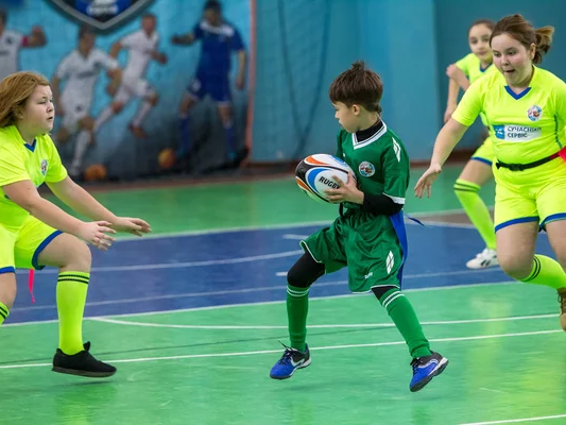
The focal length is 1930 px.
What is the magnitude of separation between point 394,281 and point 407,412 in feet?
2.73

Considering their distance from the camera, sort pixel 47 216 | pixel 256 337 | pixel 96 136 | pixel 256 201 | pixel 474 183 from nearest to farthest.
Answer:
1. pixel 47 216
2. pixel 256 337
3. pixel 474 183
4. pixel 256 201
5. pixel 96 136

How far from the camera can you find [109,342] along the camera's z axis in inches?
462

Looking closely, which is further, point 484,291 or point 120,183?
point 120,183

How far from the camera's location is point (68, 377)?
10.3 m

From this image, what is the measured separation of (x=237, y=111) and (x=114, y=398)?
68.8 feet

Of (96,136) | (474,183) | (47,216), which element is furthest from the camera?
(96,136)

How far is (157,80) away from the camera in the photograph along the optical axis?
29.6 meters

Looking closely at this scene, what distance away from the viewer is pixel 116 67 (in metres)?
29.2

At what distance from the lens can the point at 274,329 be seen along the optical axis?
1192cm

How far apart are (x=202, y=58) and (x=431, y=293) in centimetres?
1665

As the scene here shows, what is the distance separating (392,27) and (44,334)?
18795mm

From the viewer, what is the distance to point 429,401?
8.91m

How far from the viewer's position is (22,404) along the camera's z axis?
9392mm

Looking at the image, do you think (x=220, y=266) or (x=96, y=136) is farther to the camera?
(x=96, y=136)

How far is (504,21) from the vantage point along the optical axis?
33.6 feet

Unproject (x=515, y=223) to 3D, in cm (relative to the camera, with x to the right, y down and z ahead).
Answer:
(127, 6, 1052)

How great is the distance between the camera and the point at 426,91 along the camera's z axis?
30.6 metres

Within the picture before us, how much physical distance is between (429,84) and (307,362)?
2109 centimetres

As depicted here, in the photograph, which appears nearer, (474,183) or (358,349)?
(358,349)

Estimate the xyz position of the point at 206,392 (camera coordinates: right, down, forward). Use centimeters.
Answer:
(-38, 88, 949)

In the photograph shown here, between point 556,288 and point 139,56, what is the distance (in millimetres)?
18924

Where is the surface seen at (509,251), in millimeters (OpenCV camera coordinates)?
(1224, 210, 10445)
